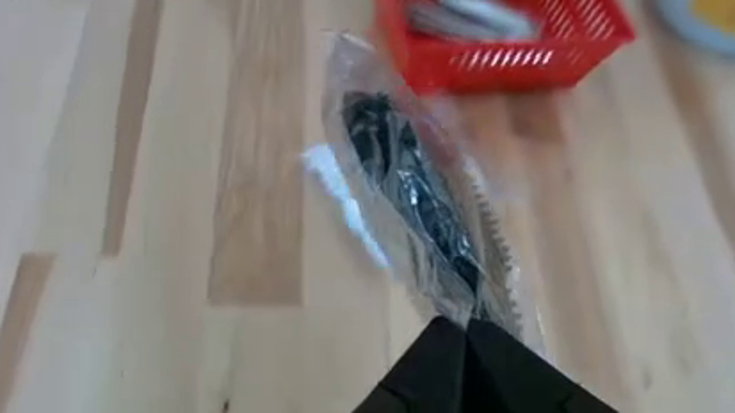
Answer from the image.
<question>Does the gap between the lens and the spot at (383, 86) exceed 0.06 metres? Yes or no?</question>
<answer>Yes.</answer>
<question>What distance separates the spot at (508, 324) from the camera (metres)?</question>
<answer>0.116</answer>
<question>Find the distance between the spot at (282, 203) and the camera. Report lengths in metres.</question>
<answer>0.320</answer>
